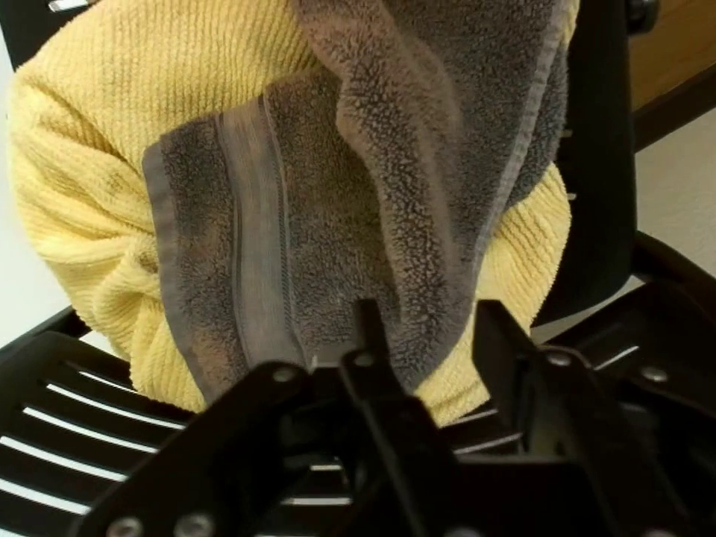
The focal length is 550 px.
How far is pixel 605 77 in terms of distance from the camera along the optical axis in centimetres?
37.6

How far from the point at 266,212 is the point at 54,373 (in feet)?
0.723

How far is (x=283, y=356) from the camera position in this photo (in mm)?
309

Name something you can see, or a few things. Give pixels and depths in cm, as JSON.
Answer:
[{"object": "grey towel", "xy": [333, 202], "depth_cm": 32.9}]

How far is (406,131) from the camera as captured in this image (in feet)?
0.959

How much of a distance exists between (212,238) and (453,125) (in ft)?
0.520

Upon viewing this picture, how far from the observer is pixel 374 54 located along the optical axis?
0.961 ft

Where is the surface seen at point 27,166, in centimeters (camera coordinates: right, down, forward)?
(-23.7, -7.3, 38.2)

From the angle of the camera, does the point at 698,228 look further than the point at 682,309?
Yes

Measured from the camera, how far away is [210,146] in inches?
13.77

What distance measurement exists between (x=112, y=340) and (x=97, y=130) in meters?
0.174

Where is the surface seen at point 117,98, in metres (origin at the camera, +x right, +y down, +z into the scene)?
(-0.163, -0.115, 0.365)

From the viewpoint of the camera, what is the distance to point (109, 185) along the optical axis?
376 millimetres

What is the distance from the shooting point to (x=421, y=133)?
0.966 feet

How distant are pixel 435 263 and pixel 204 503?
8.81 inches

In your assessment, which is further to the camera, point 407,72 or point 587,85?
point 587,85

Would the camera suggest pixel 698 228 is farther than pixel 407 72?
Yes

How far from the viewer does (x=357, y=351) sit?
0.130 metres
